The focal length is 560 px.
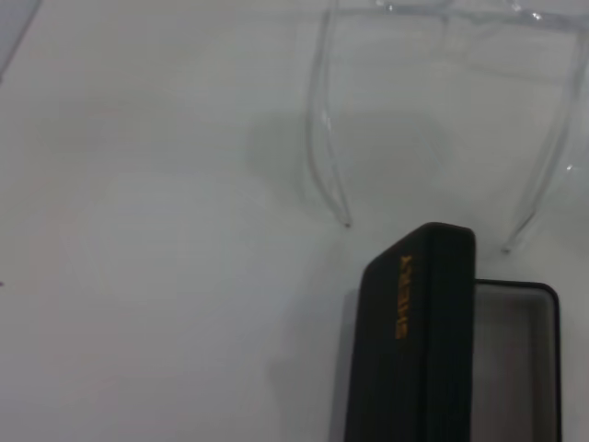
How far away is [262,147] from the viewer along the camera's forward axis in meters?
0.31

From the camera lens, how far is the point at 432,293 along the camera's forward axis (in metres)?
0.19

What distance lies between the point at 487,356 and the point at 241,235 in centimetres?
12.9

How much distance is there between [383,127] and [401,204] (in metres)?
0.05

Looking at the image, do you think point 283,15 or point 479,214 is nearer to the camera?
point 479,214

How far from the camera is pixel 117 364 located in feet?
0.90

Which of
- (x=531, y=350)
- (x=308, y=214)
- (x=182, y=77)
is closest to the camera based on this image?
(x=531, y=350)

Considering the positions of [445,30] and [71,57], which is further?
[71,57]

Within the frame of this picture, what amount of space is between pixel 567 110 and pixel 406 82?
0.08m

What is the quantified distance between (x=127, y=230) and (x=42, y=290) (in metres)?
0.05

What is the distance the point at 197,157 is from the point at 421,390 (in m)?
0.19

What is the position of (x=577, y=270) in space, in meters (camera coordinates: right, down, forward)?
(0.128, 0.021, 0.250)

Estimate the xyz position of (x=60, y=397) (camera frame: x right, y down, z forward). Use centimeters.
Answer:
(-11.0, 8.4, 27.3)

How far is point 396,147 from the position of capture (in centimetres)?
29.1

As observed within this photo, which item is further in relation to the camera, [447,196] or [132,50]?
[132,50]

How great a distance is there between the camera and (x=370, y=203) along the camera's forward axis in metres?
0.28

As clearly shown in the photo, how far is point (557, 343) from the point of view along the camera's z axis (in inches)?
9.36

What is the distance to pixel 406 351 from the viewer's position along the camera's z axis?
0.19m

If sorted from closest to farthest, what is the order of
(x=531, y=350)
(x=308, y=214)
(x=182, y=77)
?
(x=531, y=350) → (x=308, y=214) → (x=182, y=77)

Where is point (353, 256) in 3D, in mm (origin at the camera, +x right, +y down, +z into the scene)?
(32, 16, 272)

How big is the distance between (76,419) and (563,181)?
0.26 meters

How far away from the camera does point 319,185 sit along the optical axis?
0.953 feet

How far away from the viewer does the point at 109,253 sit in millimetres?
299
